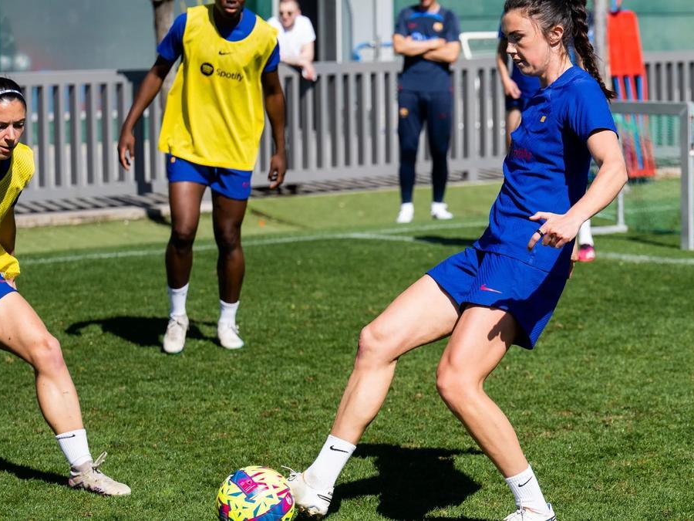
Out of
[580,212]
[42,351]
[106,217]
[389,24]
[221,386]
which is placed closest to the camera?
[580,212]

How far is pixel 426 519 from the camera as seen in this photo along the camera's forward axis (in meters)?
4.98

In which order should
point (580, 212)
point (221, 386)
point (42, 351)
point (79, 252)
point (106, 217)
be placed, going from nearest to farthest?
1. point (580, 212)
2. point (42, 351)
3. point (221, 386)
4. point (79, 252)
5. point (106, 217)

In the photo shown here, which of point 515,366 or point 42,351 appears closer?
point 42,351

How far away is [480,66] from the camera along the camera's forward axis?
16.5 metres

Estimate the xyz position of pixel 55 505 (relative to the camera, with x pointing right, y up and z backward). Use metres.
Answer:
(-1.11, -0.94, -5.16)

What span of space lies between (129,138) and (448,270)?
3439 mm

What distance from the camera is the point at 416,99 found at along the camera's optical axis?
13.4 metres

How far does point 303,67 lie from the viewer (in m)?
15.3

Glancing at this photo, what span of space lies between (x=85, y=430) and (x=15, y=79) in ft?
27.7

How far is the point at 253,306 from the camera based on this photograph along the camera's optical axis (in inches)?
362

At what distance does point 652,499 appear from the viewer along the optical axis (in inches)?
203

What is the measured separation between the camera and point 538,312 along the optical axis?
465 cm

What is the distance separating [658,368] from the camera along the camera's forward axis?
23.7 feet

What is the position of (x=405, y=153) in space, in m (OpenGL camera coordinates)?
(0.58, 1.06, -13.44)

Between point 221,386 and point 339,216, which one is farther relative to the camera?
point 339,216

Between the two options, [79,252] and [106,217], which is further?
[106,217]

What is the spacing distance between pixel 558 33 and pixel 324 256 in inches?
265

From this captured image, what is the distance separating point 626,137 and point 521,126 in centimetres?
977

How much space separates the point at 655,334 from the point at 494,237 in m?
3.65

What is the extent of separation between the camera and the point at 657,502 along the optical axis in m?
5.12

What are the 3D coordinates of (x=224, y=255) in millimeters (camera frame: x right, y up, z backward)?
(-724, 27, -7970)

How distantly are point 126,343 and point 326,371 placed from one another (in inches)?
57.8
